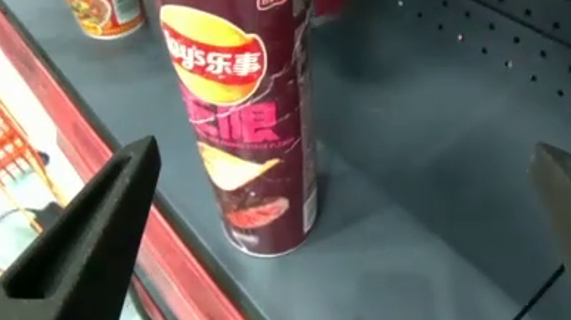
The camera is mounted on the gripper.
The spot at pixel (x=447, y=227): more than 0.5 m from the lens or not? no
